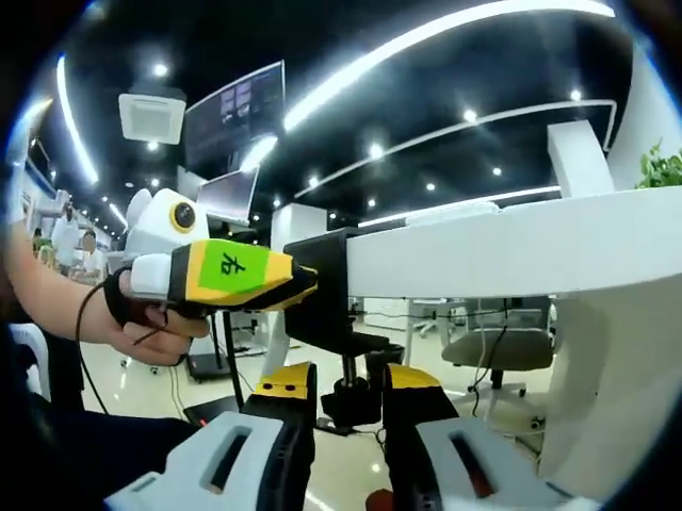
[request] Does the gap between the lens and the worktop @ (512, 250) exceed 0.071m?
[reply] no
[request] Does the gap between the lens and the black clamp @ (325, 287) exceed 0.22m?
[reply] no
[request] Does the gap between the lens and the surface at (394, 208) exceed 7m?
[reply] no
[request] Does the gap between the lens and the surface at (189, 186) exceed 0.7m?
[reply] yes
[request] Does the gap between the lens and the surface at (493, 208) exceed 0.32m?
[reply] yes
[request] Does the gap between the lens and the surface at (408, 152) exceed 8.4m?
[reply] no
[request] Which of these two is further from the camera: the surface at (359, 129), the surface at (483, 409)? Reply in plain English.
[reply] I'd go with the surface at (359, 129).
